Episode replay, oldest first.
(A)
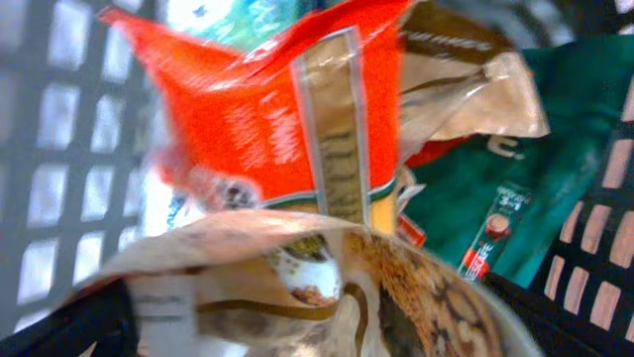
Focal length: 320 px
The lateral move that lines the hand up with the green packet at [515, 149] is 10.7 centimetres right.
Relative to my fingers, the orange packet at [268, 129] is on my left.
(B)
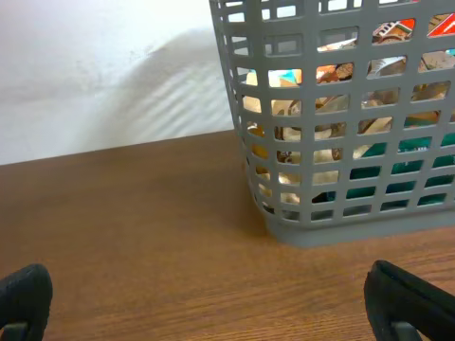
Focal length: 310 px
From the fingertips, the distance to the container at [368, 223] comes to 26.8 centimetres.
